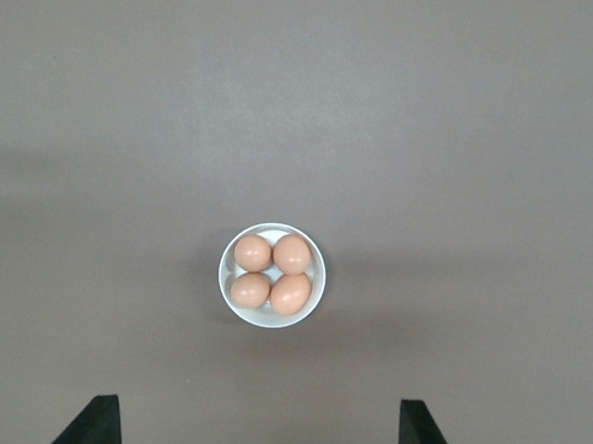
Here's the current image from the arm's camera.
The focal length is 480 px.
Question: Find the depth of the surface at x=150, y=264.
A. 0.20 m
B. 0.34 m
C. 0.58 m
Answer: C.

Question: How far does the camera sit from the bowl at x=274, y=321?
A. 0.94 m
B. 0.54 m
Answer: B.

Question: The surface at x=17, y=93 is how far from the camera?
A. 0.26 m
B. 0.18 m
C. 0.56 m
D. 0.38 m
Answer: C.

Question: What's the depth to the surface at x=296, y=363?
A. 1.16 m
B. 0.59 m
Answer: B.

Question: please estimate depth for the surface at x=28, y=189
A. 0.57 m
B. 1.16 m
C. 0.14 m
D. 0.28 m
Answer: A.

Question: How much distance separates the camera from the surface at x=219, y=271?
A. 0.07 m
B. 0.14 m
C. 0.58 m
D. 0.29 m
Answer: C.

Question: i need the depth for the surface at x=184, y=427
A. 0.31 m
B. 0.60 m
Answer: B.

Question: Find the distance between the surface at x=334, y=30 and the camera.
A. 2.16 m
B. 0.55 m
C. 1.09 m
D. 4.27 m
Answer: B.

